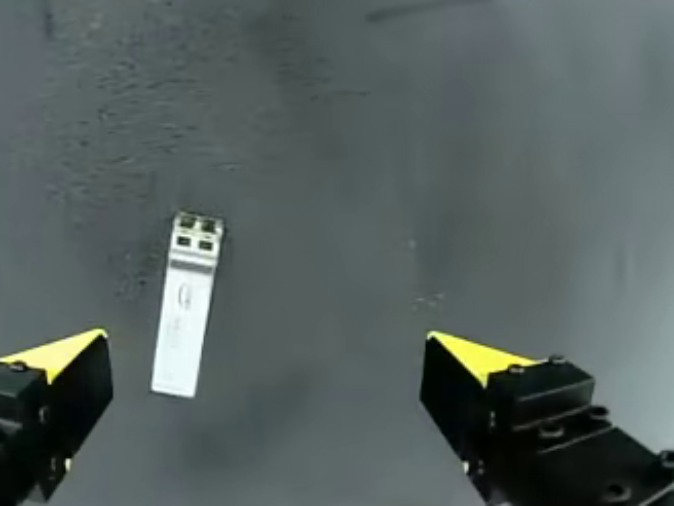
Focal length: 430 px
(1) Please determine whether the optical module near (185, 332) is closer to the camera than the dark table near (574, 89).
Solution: Yes.
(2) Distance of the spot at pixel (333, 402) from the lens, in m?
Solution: 0.146m.
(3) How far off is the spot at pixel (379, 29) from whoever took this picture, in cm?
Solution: 12.6cm.
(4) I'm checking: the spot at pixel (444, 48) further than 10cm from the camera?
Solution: Yes.
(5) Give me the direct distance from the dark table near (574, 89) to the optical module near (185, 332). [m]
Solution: 0.168m.
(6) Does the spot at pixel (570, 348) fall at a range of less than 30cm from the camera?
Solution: Yes.
